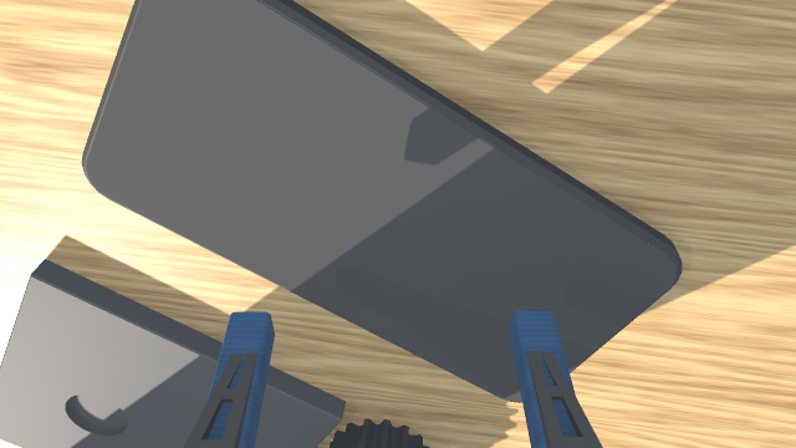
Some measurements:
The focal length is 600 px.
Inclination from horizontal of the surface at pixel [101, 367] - 0 deg
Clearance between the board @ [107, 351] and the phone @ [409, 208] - 3.9 cm
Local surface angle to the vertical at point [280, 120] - 90 deg
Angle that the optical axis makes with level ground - 56 deg
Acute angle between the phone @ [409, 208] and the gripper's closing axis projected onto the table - 31 deg
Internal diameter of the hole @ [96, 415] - 2.3 cm
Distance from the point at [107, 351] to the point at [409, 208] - 11.5 cm
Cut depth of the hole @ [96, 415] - 0.3 cm
